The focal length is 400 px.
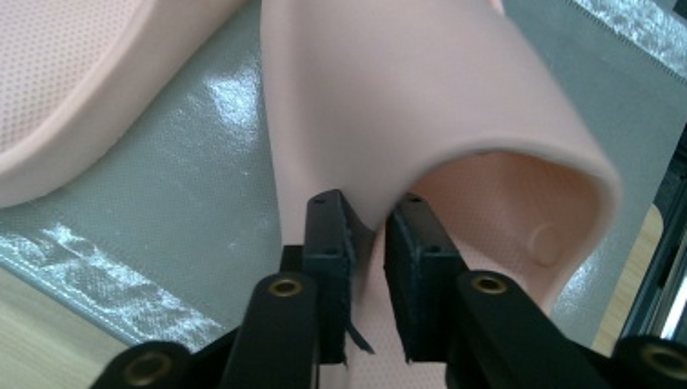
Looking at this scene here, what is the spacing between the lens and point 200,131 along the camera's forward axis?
157mm

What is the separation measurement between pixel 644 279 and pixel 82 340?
513mm

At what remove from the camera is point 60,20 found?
132mm

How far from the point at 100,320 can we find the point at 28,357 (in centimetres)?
22.9

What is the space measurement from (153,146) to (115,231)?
3.5cm

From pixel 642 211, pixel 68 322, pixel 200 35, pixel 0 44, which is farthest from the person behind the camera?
pixel 68 322

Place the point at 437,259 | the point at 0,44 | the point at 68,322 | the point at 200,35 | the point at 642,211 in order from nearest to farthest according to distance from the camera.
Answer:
the point at 437,259
the point at 0,44
the point at 200,35
the point at 642,211
the point at 68,322

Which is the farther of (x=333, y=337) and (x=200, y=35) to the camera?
(x=200, y=35)

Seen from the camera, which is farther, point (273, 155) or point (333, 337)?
point (273, 155)

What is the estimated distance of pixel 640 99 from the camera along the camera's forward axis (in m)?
0.20

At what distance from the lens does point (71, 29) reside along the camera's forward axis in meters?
0.13

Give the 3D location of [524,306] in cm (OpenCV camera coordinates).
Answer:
(2.9, 1.8, 6.4)

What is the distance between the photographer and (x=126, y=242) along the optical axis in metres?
0.14

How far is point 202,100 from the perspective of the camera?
0.16m

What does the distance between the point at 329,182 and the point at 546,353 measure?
7.8 cm

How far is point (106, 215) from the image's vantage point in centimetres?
14.5

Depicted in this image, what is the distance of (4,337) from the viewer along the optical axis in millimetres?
290

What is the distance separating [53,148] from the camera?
0.13 meters

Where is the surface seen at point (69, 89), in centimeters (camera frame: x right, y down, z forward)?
(-9.2, -3.5, 12.9)

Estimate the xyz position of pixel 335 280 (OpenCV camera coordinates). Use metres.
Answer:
(-0.002, 0.016, 0.075)

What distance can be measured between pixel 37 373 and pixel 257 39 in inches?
12.08

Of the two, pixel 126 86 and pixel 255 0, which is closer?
pixel 126 86

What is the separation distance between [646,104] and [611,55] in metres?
0.03
